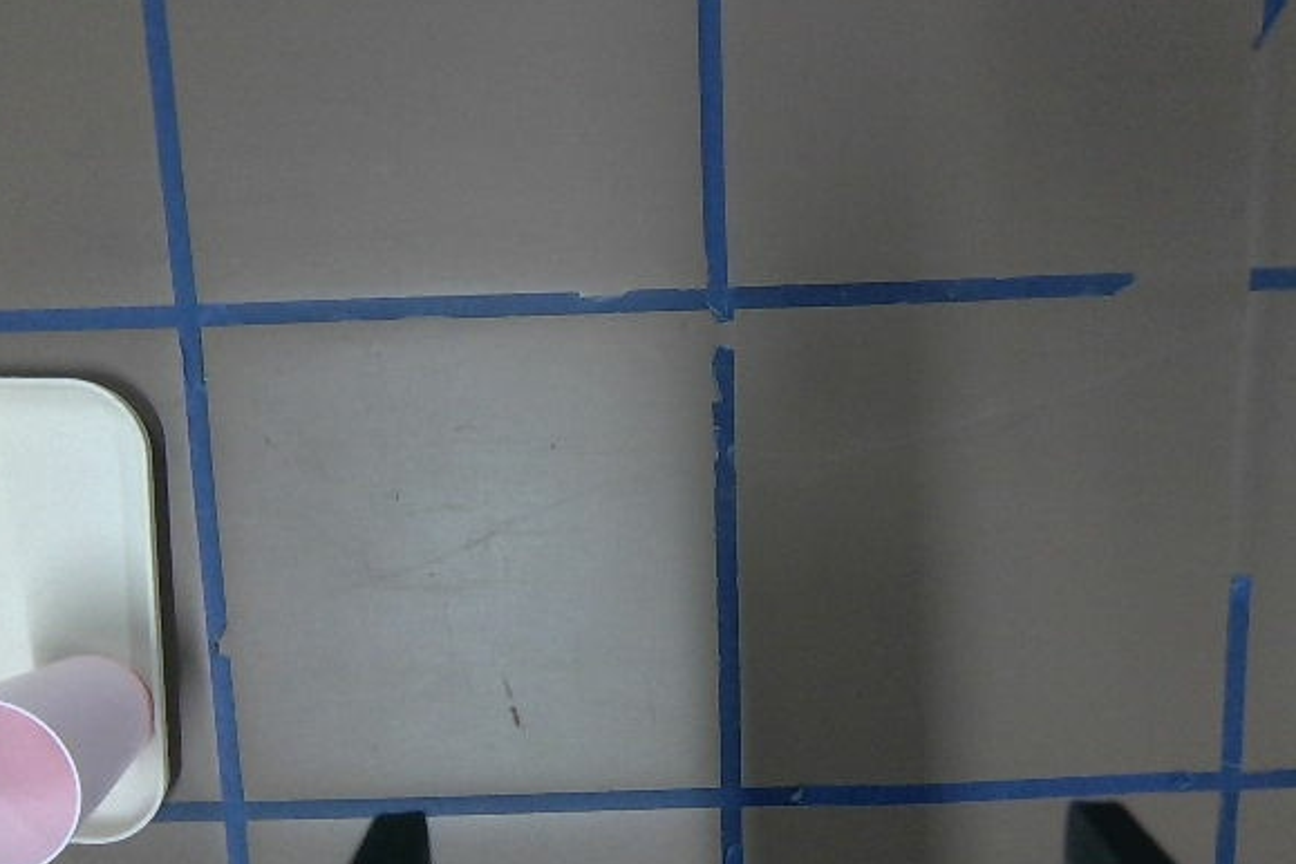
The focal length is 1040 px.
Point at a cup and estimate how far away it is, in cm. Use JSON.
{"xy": [7, 748], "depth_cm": 46.4}
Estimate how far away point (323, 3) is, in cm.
45.2
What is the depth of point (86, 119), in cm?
46.0
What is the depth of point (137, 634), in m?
0.493
